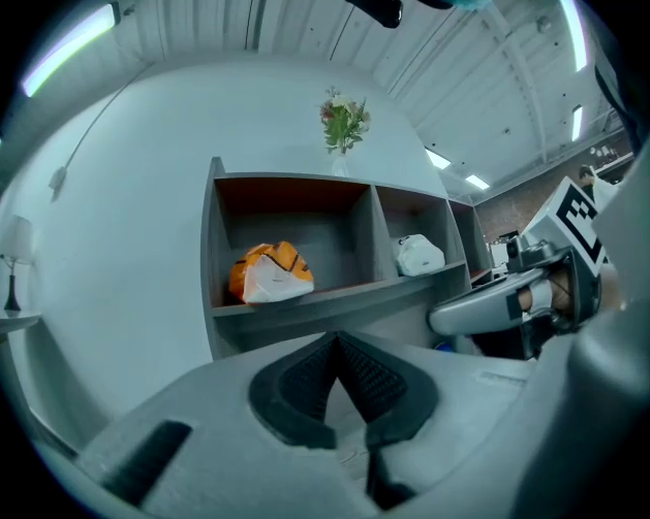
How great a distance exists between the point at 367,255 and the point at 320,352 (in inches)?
11.61

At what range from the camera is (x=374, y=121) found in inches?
24.77

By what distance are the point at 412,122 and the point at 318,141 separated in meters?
2.36

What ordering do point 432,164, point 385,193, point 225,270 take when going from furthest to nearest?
point 432,164 > point 385,193 > point 225,270

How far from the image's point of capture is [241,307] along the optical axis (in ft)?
0.63

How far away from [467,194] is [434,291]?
4901mm

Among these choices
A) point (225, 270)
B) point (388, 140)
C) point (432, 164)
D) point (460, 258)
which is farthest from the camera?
point (432, 164)

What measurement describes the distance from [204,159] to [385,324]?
28.00 inches

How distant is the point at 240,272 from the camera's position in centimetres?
21.9

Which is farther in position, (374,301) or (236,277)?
(374,301)

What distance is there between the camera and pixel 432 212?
0.46 metres

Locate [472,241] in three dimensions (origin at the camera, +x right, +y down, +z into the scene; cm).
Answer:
(64.2, -7.6, 52.2)

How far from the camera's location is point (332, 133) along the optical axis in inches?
13.39

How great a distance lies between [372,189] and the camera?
0.31 meters

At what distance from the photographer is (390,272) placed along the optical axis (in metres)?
0.29

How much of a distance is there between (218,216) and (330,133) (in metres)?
0.34

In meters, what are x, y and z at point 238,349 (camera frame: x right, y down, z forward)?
(-0.169, 0.175, 0.258)

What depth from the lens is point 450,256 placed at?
42.6 cm

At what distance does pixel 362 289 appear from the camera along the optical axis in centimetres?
25.6

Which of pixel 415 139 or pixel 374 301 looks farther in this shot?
pixel 415 139

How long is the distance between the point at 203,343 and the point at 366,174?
67.8 centimetres

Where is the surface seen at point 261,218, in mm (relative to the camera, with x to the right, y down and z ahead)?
(-152, -100, 355)

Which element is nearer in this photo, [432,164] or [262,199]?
[262,199]
